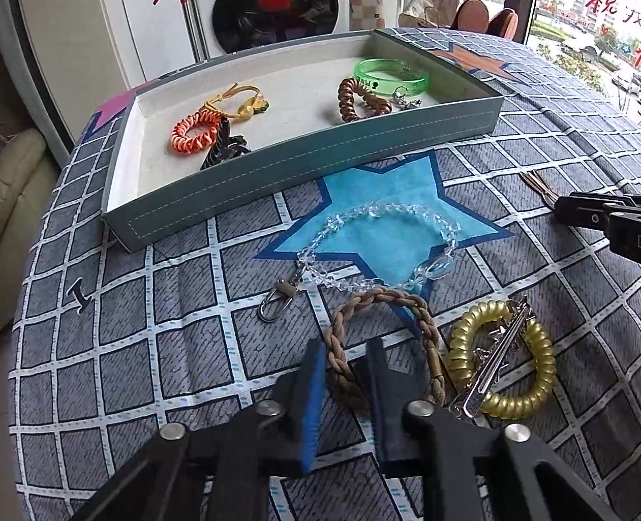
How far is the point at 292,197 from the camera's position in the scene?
0.606ft

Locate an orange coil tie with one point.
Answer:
[192, 133]

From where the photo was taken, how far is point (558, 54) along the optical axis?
282.1cm

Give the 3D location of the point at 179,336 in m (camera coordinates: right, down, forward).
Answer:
(-0.069, 0.036, 0.139)

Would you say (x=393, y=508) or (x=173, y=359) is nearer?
(x=393, y=508)

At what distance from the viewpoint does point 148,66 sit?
92.5 centimetres

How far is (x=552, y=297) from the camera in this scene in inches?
5.19

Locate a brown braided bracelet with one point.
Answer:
(386, 296)

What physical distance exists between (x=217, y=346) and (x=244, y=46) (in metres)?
1.25

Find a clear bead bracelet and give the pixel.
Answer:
(383, 245)

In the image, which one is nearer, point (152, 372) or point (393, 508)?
point (393, 508)

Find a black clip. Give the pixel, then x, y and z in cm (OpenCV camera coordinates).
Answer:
[223, 151], at (-6.4, -7.0, 18.8)

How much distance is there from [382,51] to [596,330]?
0.35 metres

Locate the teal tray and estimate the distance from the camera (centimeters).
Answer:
(312, 174), 18.8 centimeters

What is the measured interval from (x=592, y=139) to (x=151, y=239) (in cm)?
40.7

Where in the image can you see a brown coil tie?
[360,100]

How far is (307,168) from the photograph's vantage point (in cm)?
18.1

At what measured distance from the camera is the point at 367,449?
0.340 ft

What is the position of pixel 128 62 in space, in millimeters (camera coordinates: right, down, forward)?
(-648, -651, 738)

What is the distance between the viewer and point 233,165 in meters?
0.16

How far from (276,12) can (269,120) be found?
1.08 meters

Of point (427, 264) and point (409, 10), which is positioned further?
point (409, 10)

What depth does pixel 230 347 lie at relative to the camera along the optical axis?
0.438ft
